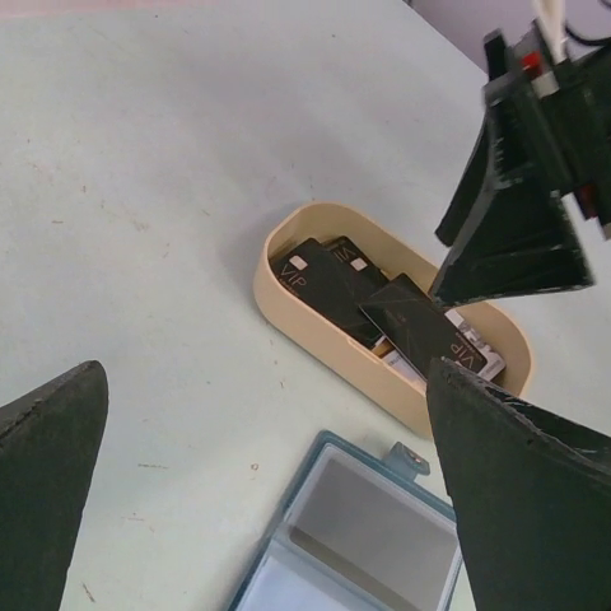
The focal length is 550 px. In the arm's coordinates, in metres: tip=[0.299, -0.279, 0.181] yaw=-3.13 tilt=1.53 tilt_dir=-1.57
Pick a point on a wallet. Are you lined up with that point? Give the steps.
Wallet: pixel (353, 533)
Going straight down, the gripper lands at: (185, 536)
Gap right in the image: about 0.089 m
Gap up in the image: about 0.004 m
Image right, in the arm's axes = (cos(yaw), sin(yaw)) = (cos(-3.13), sin(-3.13)) = (-1.000, -0.012)
Image up, in the arm's axes = (-sin(yaw), cos(yaw)) = (0.012, -1.000)
Move = gap right * image right + gap up * image up = 0.089 * (-1.000, -0.012) + 0.004 * (0.012, -1.000) = (-0.089, -0.005) m
Goal = tip + move = (0.299, -0.279) + (-0.089, -0.005) = (0.210, -0.284) m
Distance to move = sqrt((-0.089)^2 + (-0.005)^2) = 0.089 m
Lined up (within 0.02 m)? 0.089 >= 0.02, so no
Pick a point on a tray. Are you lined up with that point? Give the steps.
Tray: pixel (327, 334)
Going straight down, the gripper lands at: (185, 536)
Gap right in the image: about 0.070 m
Gap up in the image: about 0.111 m
Image right, in the arm's axes = (cos(yaw), sin(yaw)) = (cos(-3.13), sin(-3.13)) = (-1.000, -0.012)
Image up, in the arm's axes = (-sin(yaw), cos(yaw)) = (0.012, -1.000)
Move = gap right * image right + gap up * image up = 0.070 * (-1.000, -0.012) + 0.111 * (0.012, -1.000) = (-0.069, -0.112) m
Goal = tip + move = (0.299, -0.279) + (-0.069, -0.112) = (0.230, -0.391) m
Distance to move = sqrt((-0.069)^2 + (-0.112)^2) = 0.132 m
Lined up (within 0.02 m)? 0.132 >= 0.02, so no
